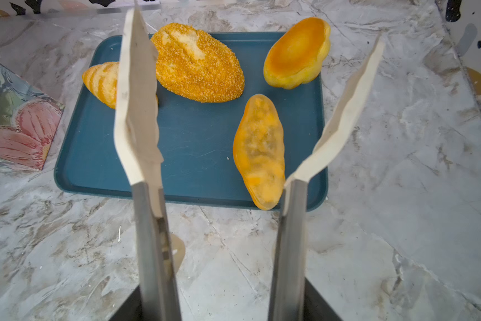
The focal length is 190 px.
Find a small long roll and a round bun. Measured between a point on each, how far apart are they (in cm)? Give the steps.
Small long roll: at (259, 150), depth ≈ 21.8 cm
Round bun: at (297, 53), depth ≈ 24.3 cm
Gap across the image ≈ 13.1 cm
Depth gap = 24.3 - 21.8 = 2.5 cm
Distance = √(gap across the image² + depth gap²) = √(13.1² + 2.5²) = 13.3 cm
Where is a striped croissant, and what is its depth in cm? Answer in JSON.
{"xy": [100, 82], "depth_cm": 26.0}
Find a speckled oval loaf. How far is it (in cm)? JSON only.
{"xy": [197, 63], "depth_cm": 24.9}
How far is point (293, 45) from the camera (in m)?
0.247
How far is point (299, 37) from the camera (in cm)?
24.4
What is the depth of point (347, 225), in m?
0.229
